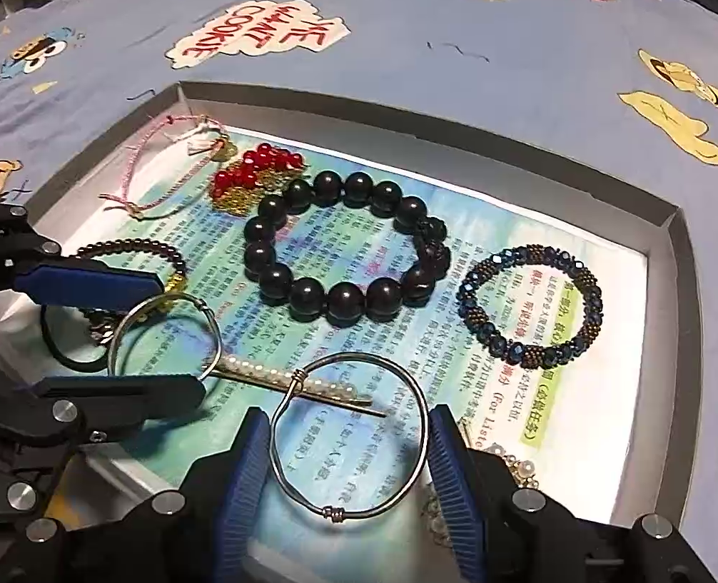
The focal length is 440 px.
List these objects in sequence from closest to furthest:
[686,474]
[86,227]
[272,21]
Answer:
[686,474]
[86,227]
[272,21]

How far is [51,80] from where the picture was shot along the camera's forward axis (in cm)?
32.8

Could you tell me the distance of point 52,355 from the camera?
157mm

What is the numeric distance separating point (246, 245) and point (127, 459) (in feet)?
0.35

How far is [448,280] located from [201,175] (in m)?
0.15

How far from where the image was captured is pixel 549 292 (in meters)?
0.17

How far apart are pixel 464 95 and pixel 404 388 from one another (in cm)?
20.9

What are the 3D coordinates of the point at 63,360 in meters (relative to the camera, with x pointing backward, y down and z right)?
(-0.154, 0.028, -0.125)

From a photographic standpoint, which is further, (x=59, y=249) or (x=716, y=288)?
(x=716, y=288)

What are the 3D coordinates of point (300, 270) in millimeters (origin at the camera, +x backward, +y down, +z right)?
(-186, -9, -25)

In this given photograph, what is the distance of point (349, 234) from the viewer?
0.20 meters

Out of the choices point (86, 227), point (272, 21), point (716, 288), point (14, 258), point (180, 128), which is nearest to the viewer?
point (14, 258)

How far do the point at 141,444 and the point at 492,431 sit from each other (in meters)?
0.12

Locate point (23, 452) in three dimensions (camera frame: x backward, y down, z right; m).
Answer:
(-0.079, 0.039, -0.082)

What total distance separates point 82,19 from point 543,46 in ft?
1.80

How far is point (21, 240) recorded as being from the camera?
12.6 cm

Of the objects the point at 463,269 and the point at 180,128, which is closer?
the point at 463,269

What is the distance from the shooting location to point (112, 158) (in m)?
0.22

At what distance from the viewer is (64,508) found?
4.98 inches

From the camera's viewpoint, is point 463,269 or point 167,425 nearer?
point 167,425

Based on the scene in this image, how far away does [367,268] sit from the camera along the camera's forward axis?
0.18 meters

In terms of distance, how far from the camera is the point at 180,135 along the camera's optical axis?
25.2 centimetres

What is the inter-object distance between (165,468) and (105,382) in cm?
4.4
